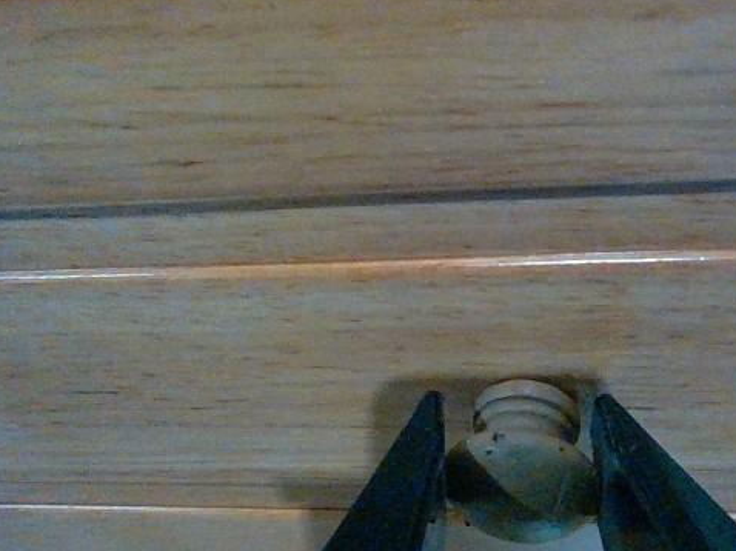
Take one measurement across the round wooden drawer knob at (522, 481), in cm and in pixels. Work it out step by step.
Real size ~ 2.4 cm
Opposite edges: (522, 379), (522, 542)
Size in the image = 542 - 379 = 163 px
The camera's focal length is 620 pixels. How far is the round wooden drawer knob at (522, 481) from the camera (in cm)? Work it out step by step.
Depth = focal length * real size / size in the image = 620 * 2.4 / 163 = 9.1 cm
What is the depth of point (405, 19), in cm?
6.5
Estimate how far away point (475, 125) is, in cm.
7.2
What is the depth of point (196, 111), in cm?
7.3
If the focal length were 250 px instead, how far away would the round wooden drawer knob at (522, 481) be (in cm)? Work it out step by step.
Depth = focal length * real size / size in the image = 250 * 2.4 / 163 = 3.7 cm
